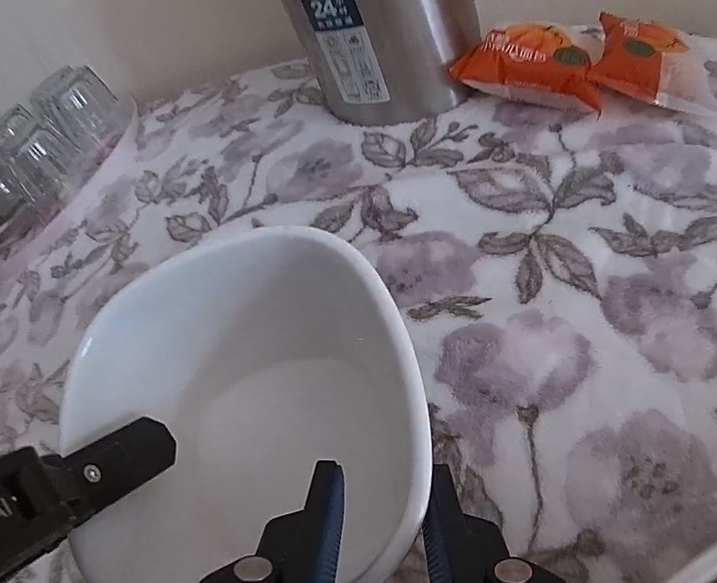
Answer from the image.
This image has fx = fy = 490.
Question: Check the photo: how much farther is the surface at (483, 280) than the white bowl at (270, 391)?
A: 4.4 cm B: 6.3 cm
Answer: B

Question: Estimate, in the real 3D scene, the distance from the white bowl at (270, 391) to the flowered tablecloth at (647, 343).
A: 15.8 cm B: 8.4 cm
Answer: A

Question: Which is further into the scene, the flowered tablecloth at (647, 343) or the surface at (675, 39)?
A: the surface at (675, 39) B: the flowered tablecloth at (647, 343)
Answer: A

Question: Depth of the surface at (206, 341) from the viewer?
A: 16.7 cm B: 9.2 cm C: 30.2 cm
Answer: A

Question: Would you say the surface at (300, 184) is behind the surface at (687, 206), depth-wise, from the camera's view?
A: No B: Yes
Answer: B

